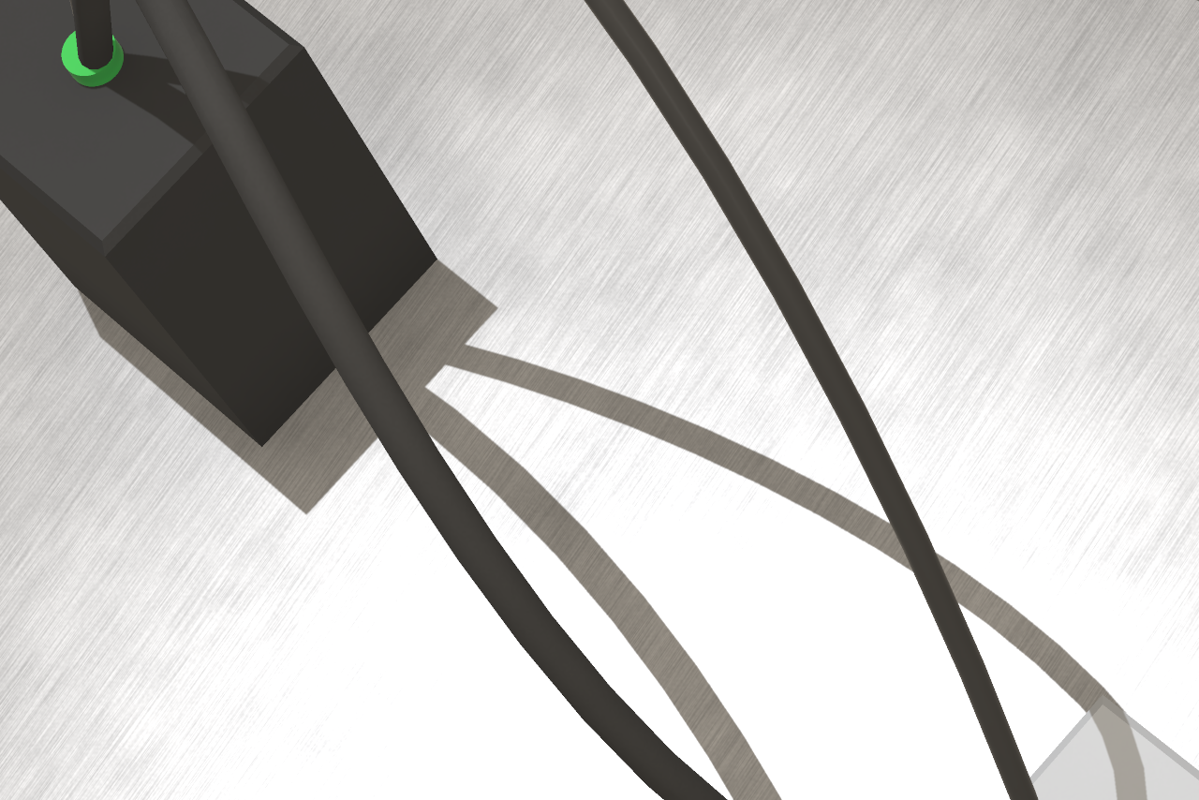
What distance is point 334,254 from the camera at?
1. 197.4 centimetres 2. 85.0 centimetres 3. 300.7 centimetres 4. 129.5 centimetres
2
I want to know how far point 1058,633 is from point 214,2.
1. 48.0 centimetres 2. 23.3 centimetres 3. 68.9 centimetres 4. 33.5 centimetres
2
How much distance separates the camera from point 74,110?
1. 79.2 centimetres 2. 146.2 centimetres 3. 42.9 centimetres
1
Point 214,2 and point 2,216: which is further from the camera?
1. point 2,216 2. point 214,2
1
Find the distance between point 1058,633 and the camera.
1. 21.3 centimetres 2. 81.9 centimetres 3. 41.8 centimetres 4. 160.5 centimetres
2
Say the depth of point 243,534.
1. 30.9 centimetres 2. 87.3 centimetres 3. 18.4 centimetres 4. 51.9 centimetres
2
